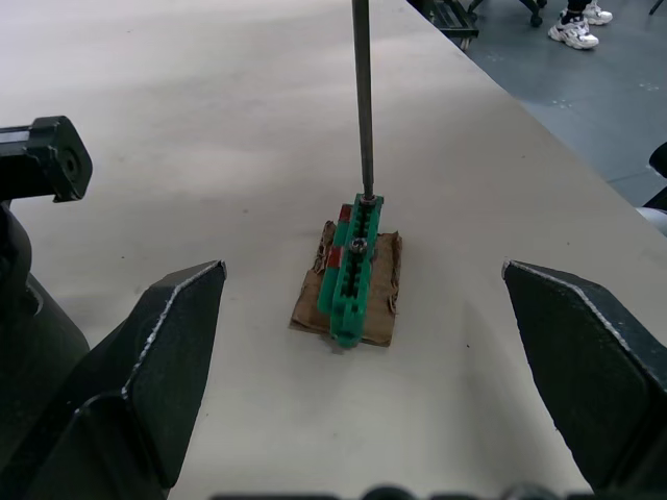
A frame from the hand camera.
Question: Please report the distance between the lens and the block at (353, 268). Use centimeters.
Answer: The block at (353, 268) sits about 11.4 centimeters away.

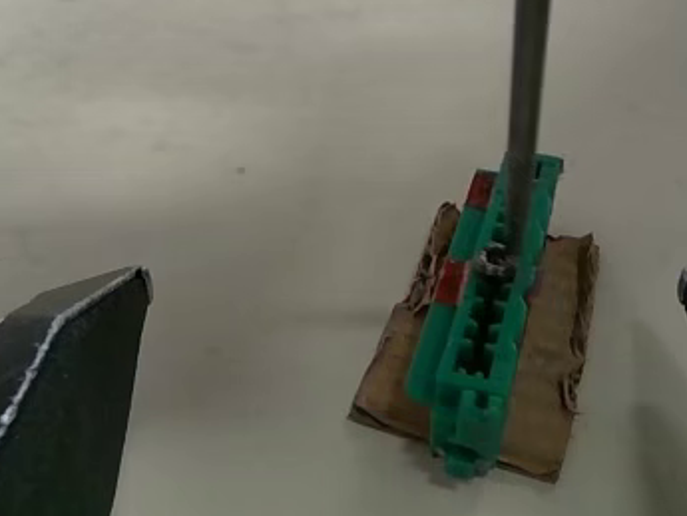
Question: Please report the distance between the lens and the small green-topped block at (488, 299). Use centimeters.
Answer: The small green-topped block at (488, 299) sits about 9.8 centimeters away.

